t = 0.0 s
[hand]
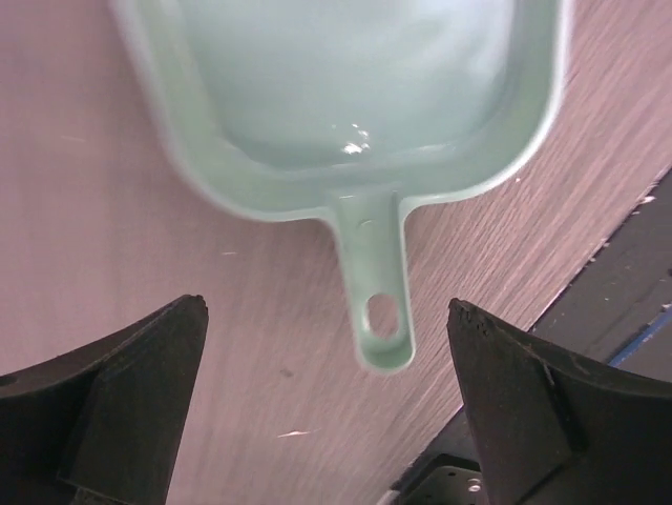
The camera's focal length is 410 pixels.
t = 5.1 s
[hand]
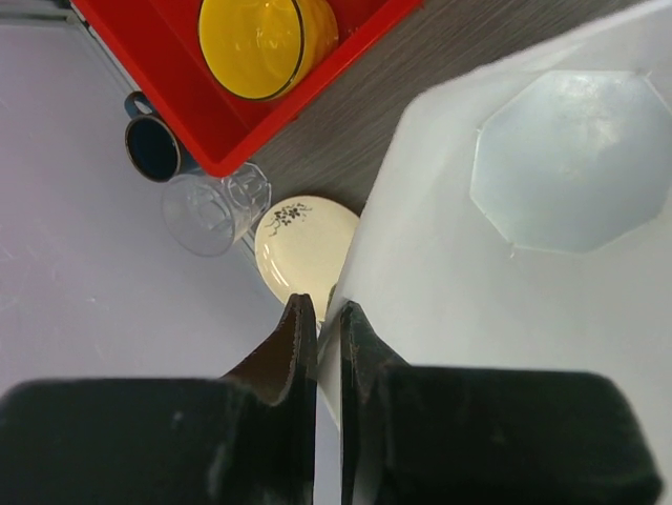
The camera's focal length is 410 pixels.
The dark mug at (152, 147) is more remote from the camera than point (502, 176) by 68 millimetres.
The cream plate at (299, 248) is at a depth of 465 millimetres.
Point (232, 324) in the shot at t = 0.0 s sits 247 millimetres from the camera.
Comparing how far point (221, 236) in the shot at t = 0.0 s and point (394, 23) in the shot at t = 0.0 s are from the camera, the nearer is point (394, 23) in the shot at t = 0.0 s.
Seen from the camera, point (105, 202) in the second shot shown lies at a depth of 435 millimetres.
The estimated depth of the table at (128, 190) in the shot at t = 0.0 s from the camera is 197 millimetres.
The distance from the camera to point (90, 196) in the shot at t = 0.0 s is 200 millimetres.
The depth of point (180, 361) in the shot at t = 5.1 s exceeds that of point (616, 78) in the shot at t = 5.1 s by 142 millimetres.
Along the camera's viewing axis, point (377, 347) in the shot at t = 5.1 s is 95 millimetres out.
